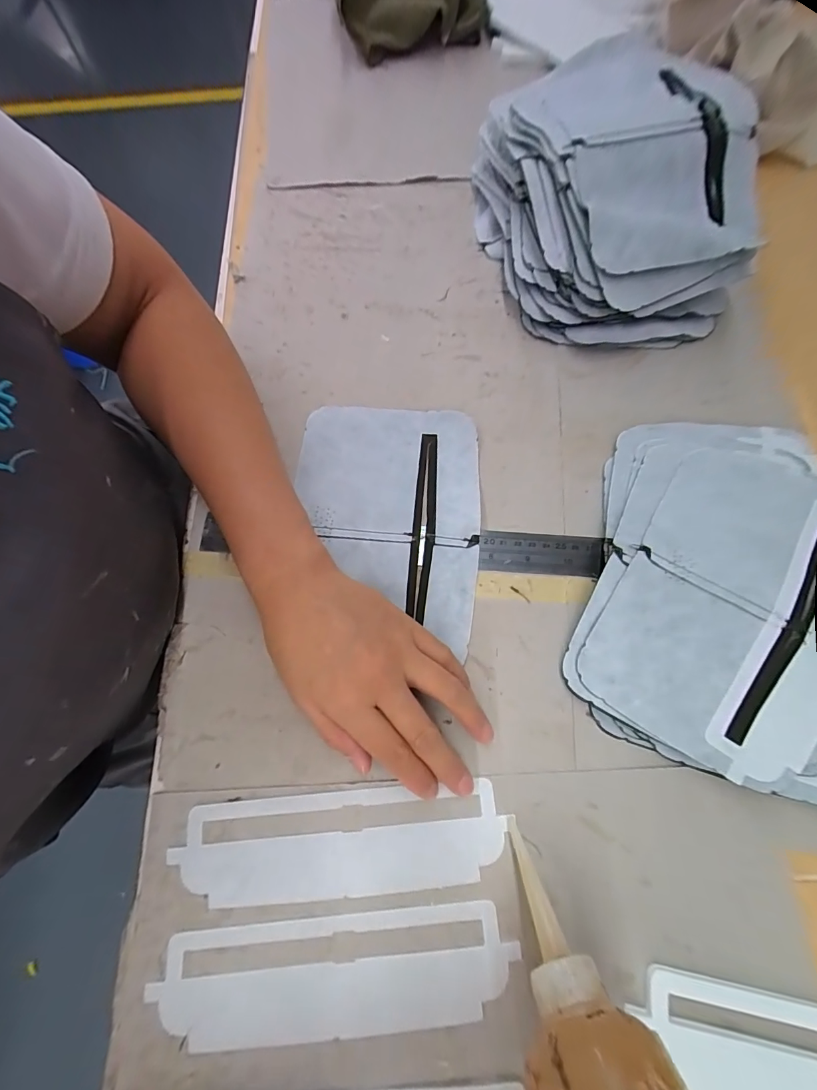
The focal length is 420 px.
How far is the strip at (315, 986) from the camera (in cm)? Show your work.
Endpoints: (144, 1000), (521, 957)
Actual size ≈ 20.1 cm
Size in the image = sqrt((521 - 144)^2 + (1000 - 957)^2) = 379 px
Depth = focal length * actual size / size in the image = 420 * 20.1 / 379 = 22.3 cm
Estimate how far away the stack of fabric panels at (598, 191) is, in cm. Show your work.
Endpoints: (617, 35), (617, 348)
Actual size ≈ 25.2 cm
Size in the image = 348 - 35 = 313 px
Depth = focal length * actual size / size in the image = 420 * 25.2 / 313 = 33.8 cm
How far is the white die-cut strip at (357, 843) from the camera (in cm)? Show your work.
Endpoints: (167, 861), (505, 830)
Actual size ≈ 19.5 cm
Size in the image = sqrt((505 - 167)^2 + (861 - 830)^2) = 339 px
Depth = focal length * actual size / size in the image = 420 * 19.5 / 339 = 24.2 cm
